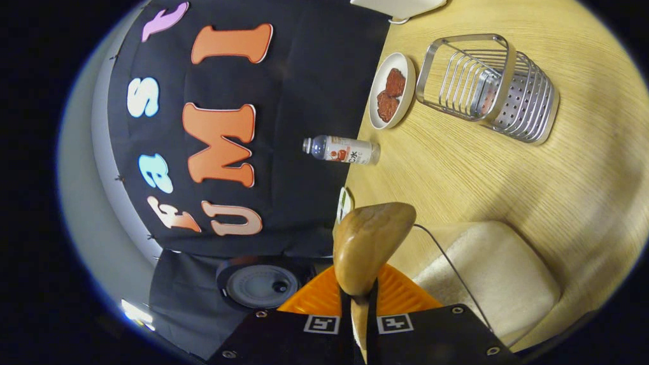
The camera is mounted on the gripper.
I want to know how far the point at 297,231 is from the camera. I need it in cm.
~102.0 cm.
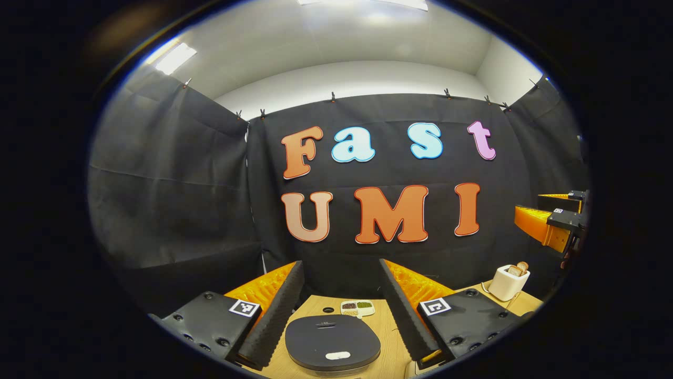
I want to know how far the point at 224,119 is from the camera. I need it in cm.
~87.8 cm.
